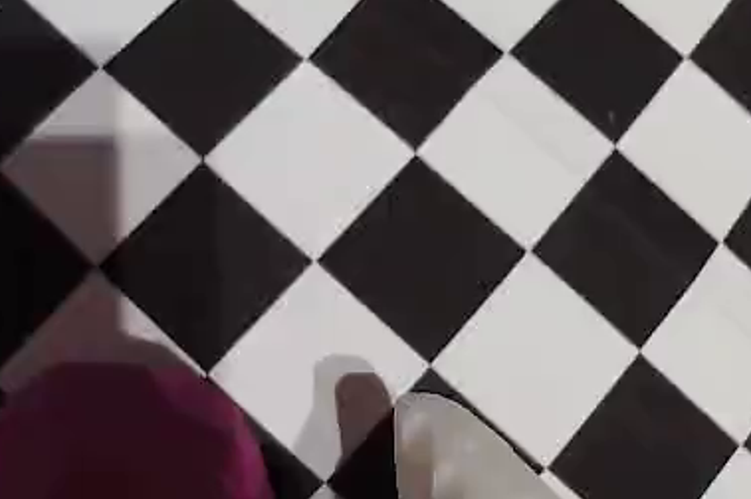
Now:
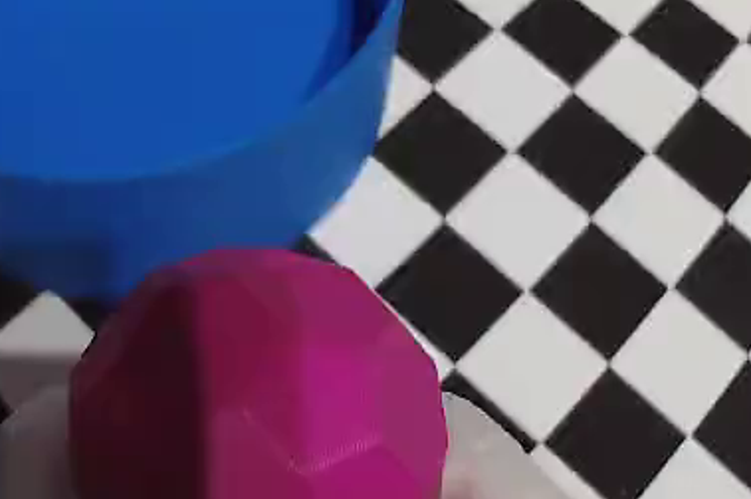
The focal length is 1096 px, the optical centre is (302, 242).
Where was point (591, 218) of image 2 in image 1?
out of view
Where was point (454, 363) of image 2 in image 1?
out of view
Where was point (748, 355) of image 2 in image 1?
out of view
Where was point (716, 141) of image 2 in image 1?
out of view
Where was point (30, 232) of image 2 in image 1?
out of view
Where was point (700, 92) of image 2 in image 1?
out of view
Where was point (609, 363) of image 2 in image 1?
out of view
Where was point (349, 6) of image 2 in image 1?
out of view
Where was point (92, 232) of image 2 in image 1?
out of view
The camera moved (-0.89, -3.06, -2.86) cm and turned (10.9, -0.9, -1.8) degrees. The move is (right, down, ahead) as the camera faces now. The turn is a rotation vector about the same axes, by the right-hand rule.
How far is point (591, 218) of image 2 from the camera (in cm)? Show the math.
Same point in image 1: out of view, so can't triangulate
Estimated depth ≈ 19.7 cm
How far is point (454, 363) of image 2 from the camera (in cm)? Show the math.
Same point in image 1: out of view, so can't triangulate
Estimated depth ≈ 18.5 cm
